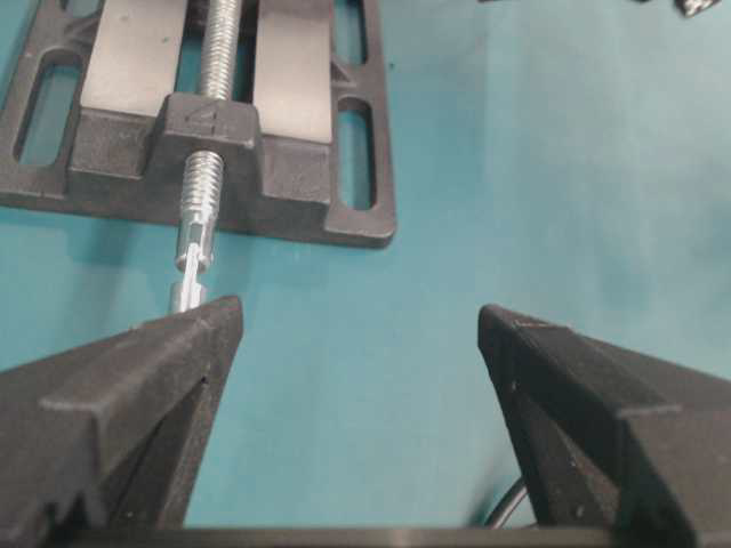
If I'm looking through this camera, how far away is the spot at pixel (579, 372)?
(A) 3 centimetres (B) 22 centimetres (C) 11 centimetres (D) 6 centimetres
Answer:
C
Find the real distance, not the image one, between the spot at pixel (233, 417) and the grey vise @ (275, 137).
(A) 21 centimetres (B) 11 centimetres
Answer:
B
Which lies at a shorter distance from the camera: the grey vise @ (275, 137) or the spot at pixel (608, 49)?
(A) the spot at pixel (608, 49) (B) the grey vise @ (275, 137)
Answer:
B
The spot at pixel (305, 18) and the spot at pixel (565, 90): which of them is farther from the lens?
(A) the spot at pixel (565, 90) (B) the spot at pixel (305, 18)
Answer:
A
